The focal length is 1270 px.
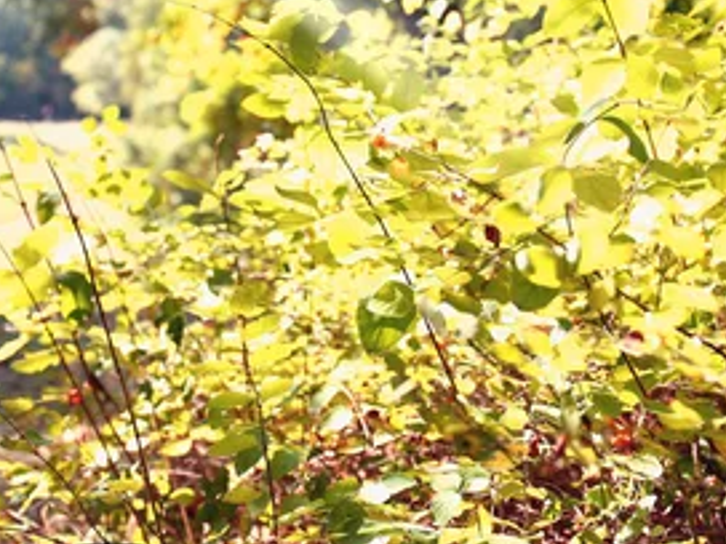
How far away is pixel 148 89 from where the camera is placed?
85.9 ft

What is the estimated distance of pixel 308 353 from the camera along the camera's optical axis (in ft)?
8.99

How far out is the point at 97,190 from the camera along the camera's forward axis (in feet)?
9.76

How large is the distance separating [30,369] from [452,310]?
1.13 metres

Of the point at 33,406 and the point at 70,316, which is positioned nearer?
the point at 70,316

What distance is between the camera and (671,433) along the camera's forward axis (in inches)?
76.2

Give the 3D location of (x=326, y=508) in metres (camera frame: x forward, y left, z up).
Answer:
(1.93, 0.06, -0.35)

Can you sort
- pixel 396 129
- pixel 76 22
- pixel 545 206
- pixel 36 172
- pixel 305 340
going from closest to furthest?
pixel 545 206 < pixel 396 129 < pixel 305 340 < pixel 36 172 < pixel 76 22

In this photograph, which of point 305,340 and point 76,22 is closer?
point 305,340

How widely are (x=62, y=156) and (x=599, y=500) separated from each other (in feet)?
5.96

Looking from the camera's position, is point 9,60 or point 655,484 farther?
point 9,60

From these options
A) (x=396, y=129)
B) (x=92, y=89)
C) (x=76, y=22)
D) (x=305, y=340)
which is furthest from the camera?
(x=92, y=89)

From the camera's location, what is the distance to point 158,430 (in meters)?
2.82

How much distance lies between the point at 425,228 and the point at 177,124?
20153 mm

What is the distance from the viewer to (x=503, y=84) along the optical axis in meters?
3.87

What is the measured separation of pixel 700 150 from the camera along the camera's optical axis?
2.18 metres

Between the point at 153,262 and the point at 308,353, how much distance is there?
36.6 inches

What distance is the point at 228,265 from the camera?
295 centimetres

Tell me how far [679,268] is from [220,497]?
35.1 inches

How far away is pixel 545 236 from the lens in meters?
1.70

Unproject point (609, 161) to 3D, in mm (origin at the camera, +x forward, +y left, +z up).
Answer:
(2040, -392, 178)

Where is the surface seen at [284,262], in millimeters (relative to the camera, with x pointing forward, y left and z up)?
(3241, 202, 25)

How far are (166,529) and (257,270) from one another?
67 cm
